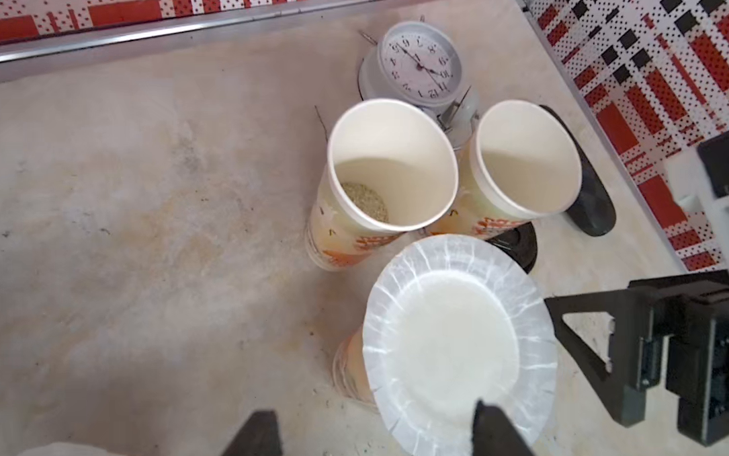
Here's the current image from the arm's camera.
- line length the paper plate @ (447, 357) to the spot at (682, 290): 13.0 centimeters
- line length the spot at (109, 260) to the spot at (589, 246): 50.0 centimeters
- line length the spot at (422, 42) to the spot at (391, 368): 36.5 centimeters
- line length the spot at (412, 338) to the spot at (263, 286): 19.0 centimeters
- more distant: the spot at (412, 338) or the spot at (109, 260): the spot at (109, 260)
